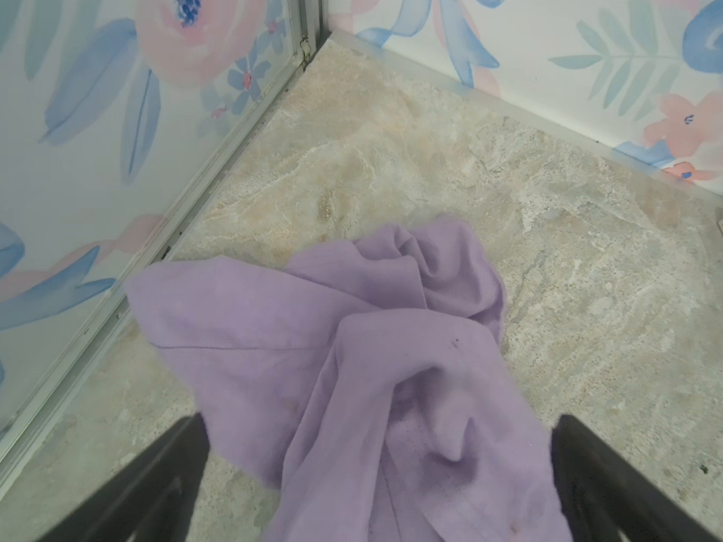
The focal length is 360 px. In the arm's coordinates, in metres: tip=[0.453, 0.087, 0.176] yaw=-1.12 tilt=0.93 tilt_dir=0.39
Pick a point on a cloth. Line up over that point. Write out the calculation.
Cloth: pixel (405, 426)
Going straight down, the gripper lands at: (361, 430)
Offset right in the picture ~ 0.025 m
Offset up in the picture ~ 0.000 m
Picture right, in the arm's axes = (cos(yaw), sin(yaw)) = (cos(-1.12), sin(-1.12)) = (0.436, -0.900)
Picture up, in the arm's axes = (-sin(yaw), cos(yaw)) = (0.900, 0.436)
Move = offset right * picture right + offset up * picture up = 0.025 * (0.436, -0.900) + 0.000 * (0.900, 0.436) = (0.011, -0.023) m
Goal = tip + move = (0.453, 0.087) + (0.011, -0.023) = (0.464, 0.064) m
Length of the move = sqrt(0.011**2 + (-0.023)**2) = 0.025 m
Lined up before moving (within 0.02 m)? 0.025 >= 0.02, so no
